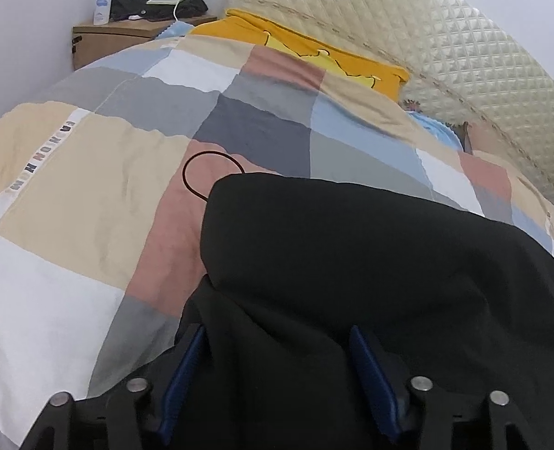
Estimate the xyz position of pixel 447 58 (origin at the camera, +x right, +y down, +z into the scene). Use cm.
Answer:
(57.1, -58.8, 71.6)

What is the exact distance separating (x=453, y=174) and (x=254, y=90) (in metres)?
0.50

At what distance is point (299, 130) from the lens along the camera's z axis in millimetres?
473

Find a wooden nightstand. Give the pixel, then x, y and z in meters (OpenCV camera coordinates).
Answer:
(118,36), at (-0.511, -0.633, 0.666)

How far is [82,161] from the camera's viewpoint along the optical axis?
0.29m

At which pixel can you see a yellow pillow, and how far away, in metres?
(321, 52), 0.675 metres

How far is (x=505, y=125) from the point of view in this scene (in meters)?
0.75

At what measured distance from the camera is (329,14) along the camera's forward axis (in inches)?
29.32

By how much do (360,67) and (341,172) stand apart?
1.539 ft

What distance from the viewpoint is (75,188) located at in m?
0.26

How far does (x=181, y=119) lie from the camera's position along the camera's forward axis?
393 millimetres

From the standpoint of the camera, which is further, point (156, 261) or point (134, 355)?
point (156, 261)

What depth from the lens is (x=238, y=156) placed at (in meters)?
0.37

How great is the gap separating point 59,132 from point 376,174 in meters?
0.51

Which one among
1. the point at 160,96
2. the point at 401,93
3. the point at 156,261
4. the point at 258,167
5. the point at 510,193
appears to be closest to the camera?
the point at 156,261

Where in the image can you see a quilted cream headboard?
(445, 38)

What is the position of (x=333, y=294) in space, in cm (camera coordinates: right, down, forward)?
(2.5, 3.0, 11.9)

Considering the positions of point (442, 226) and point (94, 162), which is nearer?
point (442, 226)

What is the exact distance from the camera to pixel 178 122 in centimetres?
38.7

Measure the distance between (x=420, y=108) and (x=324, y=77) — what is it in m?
0.49

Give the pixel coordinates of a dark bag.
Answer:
(190, 8)

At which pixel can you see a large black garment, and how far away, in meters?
(376, 264), 0.121 meters
